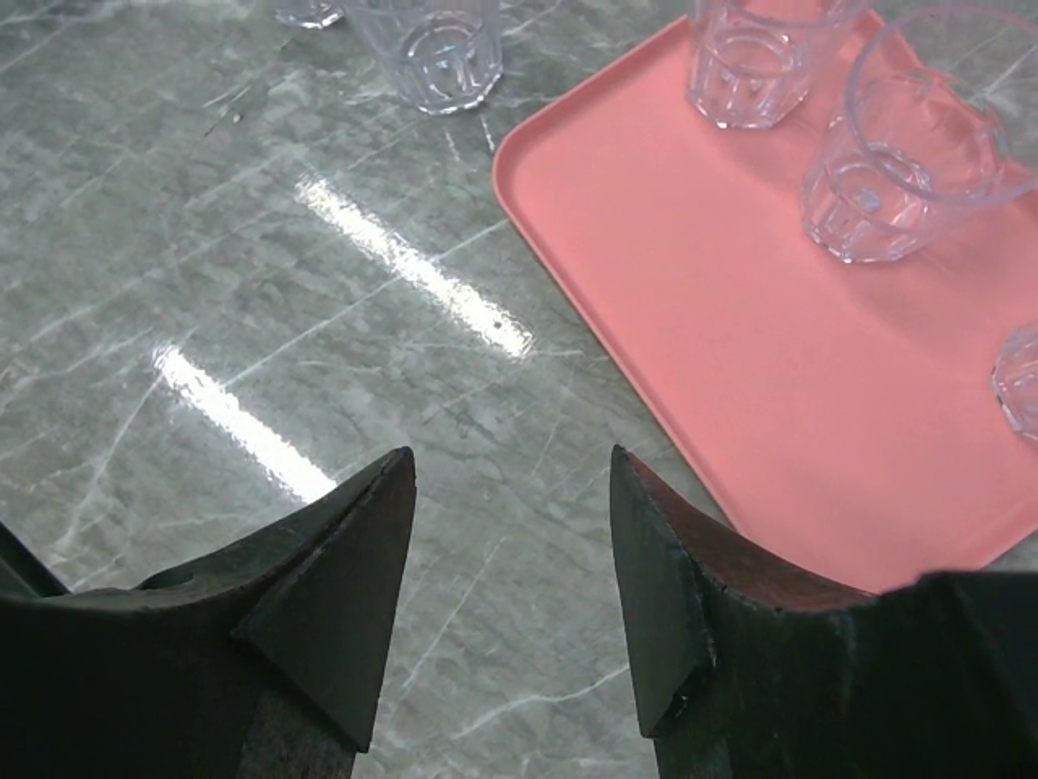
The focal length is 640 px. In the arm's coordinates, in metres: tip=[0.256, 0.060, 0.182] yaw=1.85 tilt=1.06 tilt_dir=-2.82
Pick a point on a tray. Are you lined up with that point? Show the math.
Tray: at (680, 341)
Where the gripper would land if it went straight down: (555, 486)
Error right in the picture: about 0.063 m
Error up in the picture: about 0.072 m
Picture right, in the arm's axes = (cos(yaw), sin(yaw)) = (cos(1.85), sin(1.85)) = (-0.276, 0.961)
Picture up, in the arm's axes = (-sin(yaw), cos(yaw)) = (-0.961, -0.276)
Move = error right * picture right + error up * picture up = 0.063 * (-0.276, 0.961) + 0.072 * (-0.961, -0.276) = (-0.087, 0.041) m
New position = tip + move = (0.256, 0.060) + (-0.087, 0.041) = (0.169, 0.101) m
Length of the move = sqrt((-0.087)^2 + 0.041^2) = 0.096 m
Lined up (within 0.02 m)? 0.096 >= 0.02, so no
